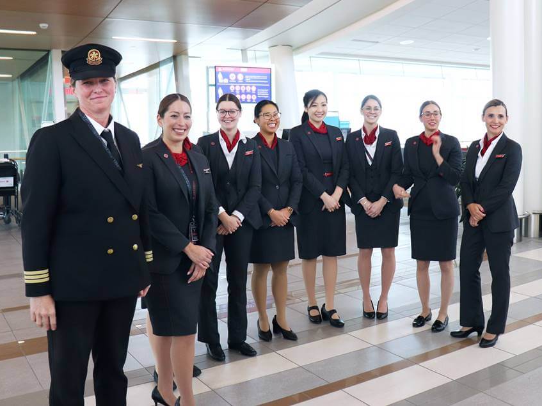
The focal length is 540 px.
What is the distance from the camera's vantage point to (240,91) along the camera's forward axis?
10.3m

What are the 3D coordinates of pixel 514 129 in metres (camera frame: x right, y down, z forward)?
(2.99, -0.91, 6.62)

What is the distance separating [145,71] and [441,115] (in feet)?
35.5

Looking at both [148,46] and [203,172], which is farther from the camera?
[148,46]

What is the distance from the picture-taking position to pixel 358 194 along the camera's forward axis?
408 cm

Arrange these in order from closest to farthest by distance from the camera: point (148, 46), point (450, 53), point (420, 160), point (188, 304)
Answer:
1. point (188, 304)
2. point (420, 160)
3. point (148, 46)
4. point (450, 53)

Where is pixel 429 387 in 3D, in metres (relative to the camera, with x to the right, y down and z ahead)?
(0.87, 1.02, 2.96)

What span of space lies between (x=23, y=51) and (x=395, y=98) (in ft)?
37.4

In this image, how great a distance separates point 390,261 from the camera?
4.13 m

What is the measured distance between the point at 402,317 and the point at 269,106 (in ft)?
6.31

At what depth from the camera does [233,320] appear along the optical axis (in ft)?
11.3

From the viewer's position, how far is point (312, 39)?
12.9 meters

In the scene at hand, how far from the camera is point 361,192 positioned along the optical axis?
13.4 feet

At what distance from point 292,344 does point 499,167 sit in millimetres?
1789

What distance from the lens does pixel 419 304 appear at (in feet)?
14.8

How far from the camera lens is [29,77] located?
11.7 m

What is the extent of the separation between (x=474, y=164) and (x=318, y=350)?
5.30ft

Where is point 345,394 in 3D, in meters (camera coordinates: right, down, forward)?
(0.40, 1.03, 2.88)

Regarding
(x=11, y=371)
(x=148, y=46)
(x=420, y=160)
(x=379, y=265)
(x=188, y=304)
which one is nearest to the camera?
(x=188, y=304)

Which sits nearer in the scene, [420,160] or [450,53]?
[420,160]

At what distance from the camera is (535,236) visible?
7211 millimetres

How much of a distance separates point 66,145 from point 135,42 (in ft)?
29.3

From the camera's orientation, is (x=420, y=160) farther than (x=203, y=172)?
Yes
